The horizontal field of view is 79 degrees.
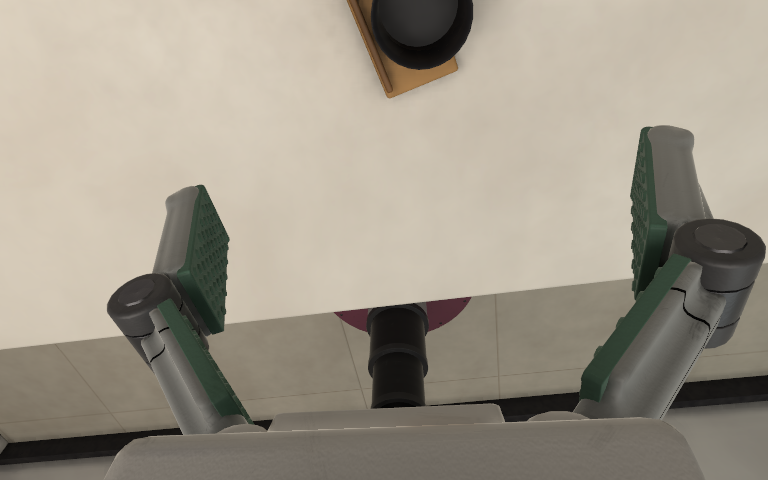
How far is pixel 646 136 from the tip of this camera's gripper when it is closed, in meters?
0.071

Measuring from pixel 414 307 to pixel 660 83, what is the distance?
2.502 ft

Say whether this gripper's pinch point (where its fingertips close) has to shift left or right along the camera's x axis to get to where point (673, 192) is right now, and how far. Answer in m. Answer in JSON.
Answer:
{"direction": "right", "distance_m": 0.059}

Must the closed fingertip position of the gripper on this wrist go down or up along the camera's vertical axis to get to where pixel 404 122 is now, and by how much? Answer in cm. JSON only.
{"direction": "up", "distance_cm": 13.1}

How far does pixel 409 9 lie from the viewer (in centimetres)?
50.3

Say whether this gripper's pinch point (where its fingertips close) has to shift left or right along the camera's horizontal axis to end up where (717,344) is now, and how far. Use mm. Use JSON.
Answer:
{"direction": "right", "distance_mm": 64}

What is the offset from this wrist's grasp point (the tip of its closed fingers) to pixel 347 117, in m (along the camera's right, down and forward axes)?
(-0.055, -0.137, 0.431)

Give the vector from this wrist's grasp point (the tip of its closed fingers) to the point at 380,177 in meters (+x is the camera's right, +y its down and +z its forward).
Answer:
(-0.014, -0.067, 0.478)

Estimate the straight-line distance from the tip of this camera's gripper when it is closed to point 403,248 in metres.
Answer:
0.545

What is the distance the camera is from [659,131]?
0.132 m

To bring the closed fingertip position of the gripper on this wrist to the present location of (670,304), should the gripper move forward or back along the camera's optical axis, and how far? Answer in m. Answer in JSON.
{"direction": "back", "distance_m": 0.071}

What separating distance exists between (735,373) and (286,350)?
1888 mm

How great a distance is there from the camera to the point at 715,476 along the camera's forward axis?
68.74 inches

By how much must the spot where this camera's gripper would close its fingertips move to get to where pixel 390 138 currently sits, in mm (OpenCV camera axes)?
(-1, -113, 446)

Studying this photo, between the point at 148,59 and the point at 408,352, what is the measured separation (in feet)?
2.559

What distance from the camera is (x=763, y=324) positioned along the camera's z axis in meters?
1.811

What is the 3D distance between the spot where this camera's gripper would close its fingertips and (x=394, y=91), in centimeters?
43.0

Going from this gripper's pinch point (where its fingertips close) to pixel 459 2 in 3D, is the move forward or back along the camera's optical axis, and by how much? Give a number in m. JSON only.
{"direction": "forward", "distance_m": 0.329}

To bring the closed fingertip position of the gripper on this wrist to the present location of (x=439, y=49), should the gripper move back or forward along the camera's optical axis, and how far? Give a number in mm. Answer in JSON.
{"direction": "forward", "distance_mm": 329}

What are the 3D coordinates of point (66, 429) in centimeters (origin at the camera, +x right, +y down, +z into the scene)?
(-154.2, 92.0, 227.3)
